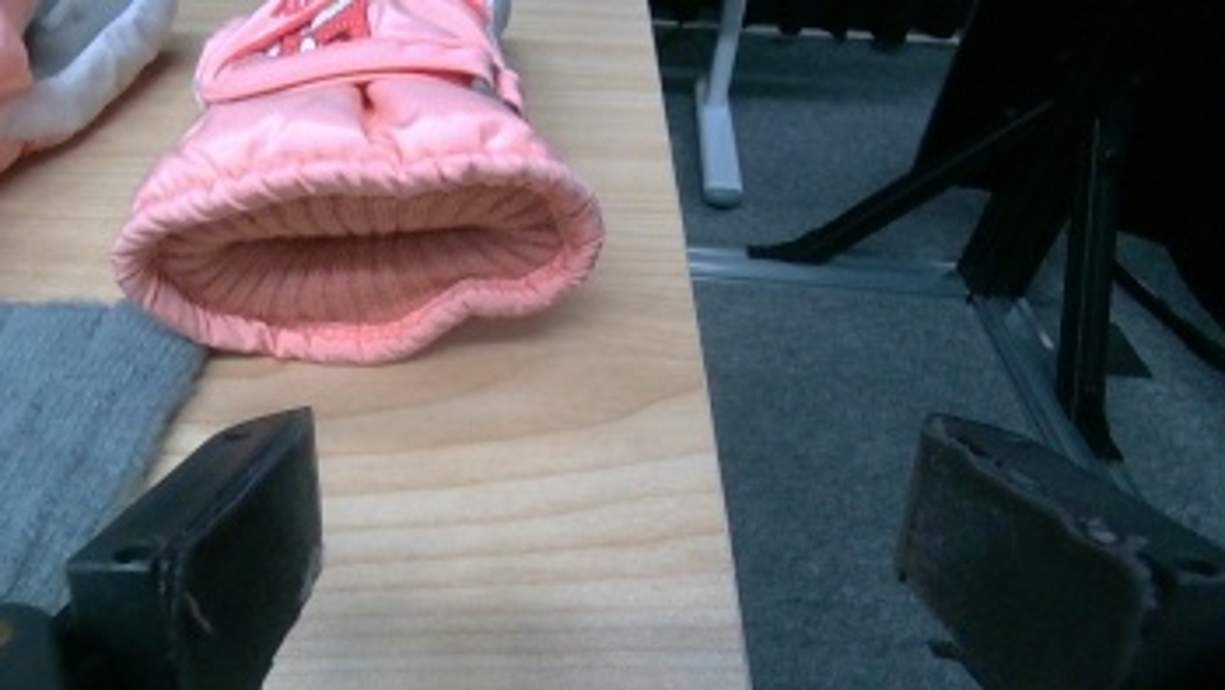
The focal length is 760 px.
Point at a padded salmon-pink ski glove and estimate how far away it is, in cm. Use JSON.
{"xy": [362, 211], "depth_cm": 15.1}
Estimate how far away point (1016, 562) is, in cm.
7.4
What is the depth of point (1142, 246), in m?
1.262
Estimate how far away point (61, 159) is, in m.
0.238
